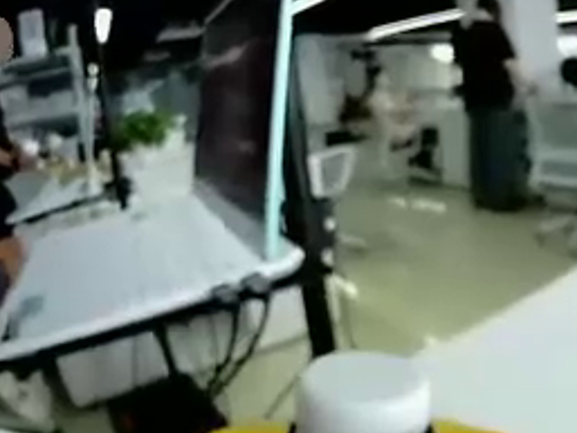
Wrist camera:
The surface at (308, 43) has a depth from the camera of 5.00 m.
The surface at (171, 146) has a depth from the camera of 2.77 m.
The surface at (70, 366) has a depth from the camera of 1.59 m.
The surface at (138, 93) has a depth from the camera of 4.81 m.
The surface at (560, 104) has a depth from the camera of 2.23 m.
The surface at (369, 28) has a depth from the camera of 5.13 m.
The surface at (171, 146) and the surface at (70, 366) sit about 1.52 m from each other.
The surface at (535, 407) appears at a camera distance of 0.34 m.
